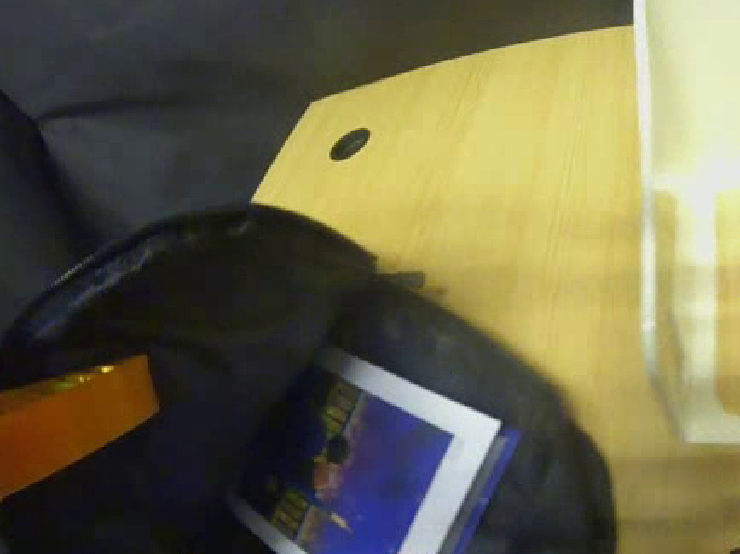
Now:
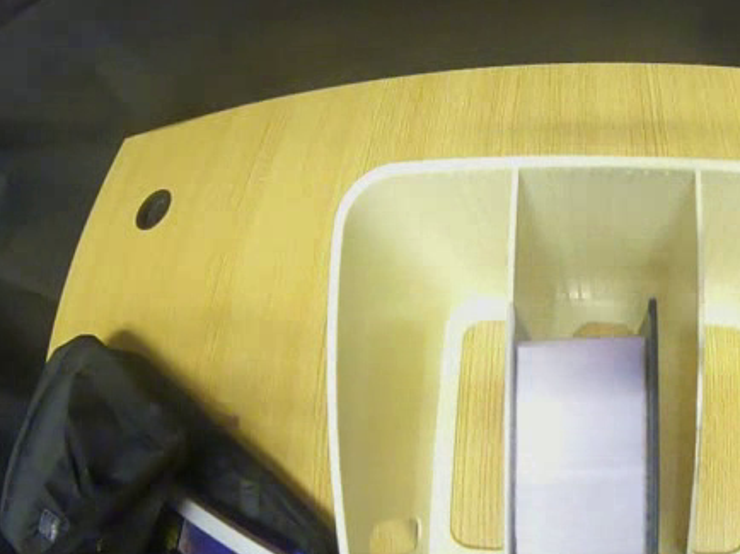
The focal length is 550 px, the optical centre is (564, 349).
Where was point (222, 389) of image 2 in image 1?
[427, 279]
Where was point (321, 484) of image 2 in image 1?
[549, 355]
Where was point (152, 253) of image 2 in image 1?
[348, 176]
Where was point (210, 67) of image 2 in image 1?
[422, 6]
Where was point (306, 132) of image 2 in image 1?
[516, 71]
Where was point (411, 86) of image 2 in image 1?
[616, 33]
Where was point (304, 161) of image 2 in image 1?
[518, 90]
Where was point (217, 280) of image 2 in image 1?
[426, 187]
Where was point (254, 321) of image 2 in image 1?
[471, 214]
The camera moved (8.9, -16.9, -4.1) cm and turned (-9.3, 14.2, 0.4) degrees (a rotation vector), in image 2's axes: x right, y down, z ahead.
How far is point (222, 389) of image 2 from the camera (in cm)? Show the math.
Same point in image 1: (427, 279)
Lens distortion: too large to triangulate
Estimated depth ≈ 41.8 cm
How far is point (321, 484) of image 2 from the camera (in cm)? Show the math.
Same point in image 1: (549, 355)
Lens distortion: too large to triangulate
Estimated depth ≈ 38.7 cm
